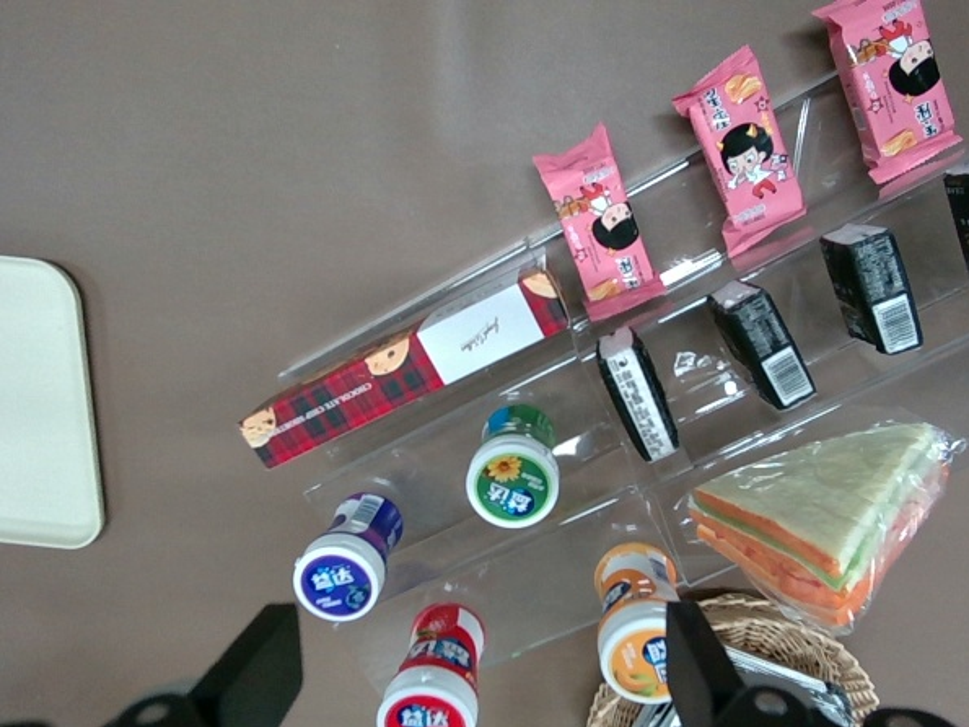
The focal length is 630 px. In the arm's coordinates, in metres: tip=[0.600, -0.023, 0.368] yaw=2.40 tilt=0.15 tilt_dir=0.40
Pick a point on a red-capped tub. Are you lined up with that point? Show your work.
Red-capped tub: at (432, 713)
Going straight down, the gripper lands at: (545, 343)
Offset right in the picture ≈ -0.056 m
Offset up in the picture ≈ -0.167 m
Picture right, in the arm's axes = (cos(yaw), sin(yaw)) = (cos(2.40), sin(2.40)) = (-0.737, 0.675)
Picture up, in the arm's axes = (-sin(yaw), cos(yaw)) = (-0.675, -0.737)
Move = offset right × picture right + offset up × picture up = -0.056 × (-0.737, 0.675) + (-0.167) × (-0.675, -0.737) = (0.154, 0.085) m
Goal = tip + move = (0.600, -0.023) + (0.154, 0.085) = (0.754, 0.062) m
Distance to move = √(0.154² + 0.085²) = 0.176 m
Lined up (within 0.02 m)? 0.176 ≥ 0.02, so no
